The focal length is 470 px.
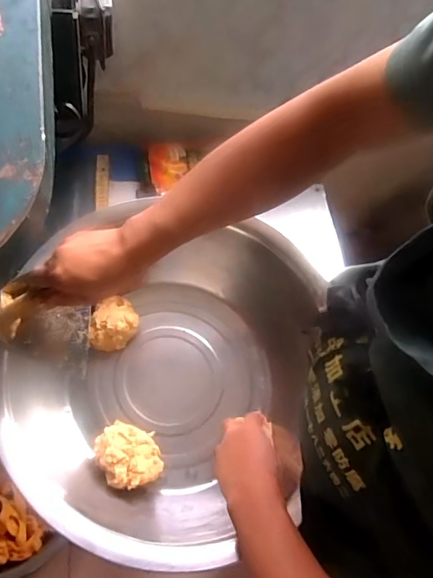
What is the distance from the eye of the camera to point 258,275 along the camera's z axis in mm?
709

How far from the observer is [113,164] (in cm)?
113.2

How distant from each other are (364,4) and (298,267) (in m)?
0.663

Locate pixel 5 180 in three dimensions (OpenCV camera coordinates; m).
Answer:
(-0.158, -0.081, 0.320)

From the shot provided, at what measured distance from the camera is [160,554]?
527 millimetres

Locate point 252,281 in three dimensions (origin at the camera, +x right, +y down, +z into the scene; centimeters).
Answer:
(4.2, -1.4, 71.8)

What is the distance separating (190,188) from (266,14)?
2.252 ft

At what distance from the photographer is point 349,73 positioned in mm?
434

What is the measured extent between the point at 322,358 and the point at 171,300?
1.145 feet

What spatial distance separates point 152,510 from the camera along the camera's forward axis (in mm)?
622

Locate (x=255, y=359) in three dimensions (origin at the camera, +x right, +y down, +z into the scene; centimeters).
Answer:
(4.8, 10.5, 76.6)

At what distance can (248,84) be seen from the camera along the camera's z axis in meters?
1.094

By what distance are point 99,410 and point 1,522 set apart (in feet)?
1.920

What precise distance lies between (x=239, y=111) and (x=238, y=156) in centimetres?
74.0

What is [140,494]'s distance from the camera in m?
0.648

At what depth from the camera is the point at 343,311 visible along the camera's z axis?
1.581ft

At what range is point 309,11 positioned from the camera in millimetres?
981

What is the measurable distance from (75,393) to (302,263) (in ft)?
1.226
